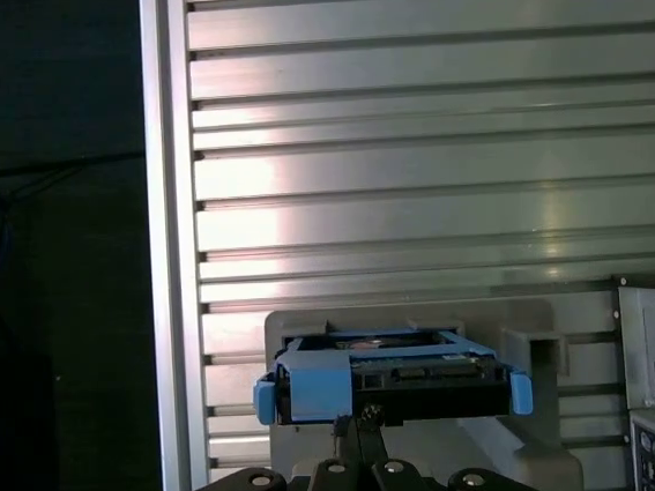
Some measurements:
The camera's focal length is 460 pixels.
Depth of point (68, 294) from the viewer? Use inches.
45.8 in
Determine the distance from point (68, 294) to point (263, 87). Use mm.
1041 mm
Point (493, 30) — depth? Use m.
0.357 m
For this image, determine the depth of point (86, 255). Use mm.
1167 mm
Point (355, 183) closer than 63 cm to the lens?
yep
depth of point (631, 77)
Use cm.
35.4 cm
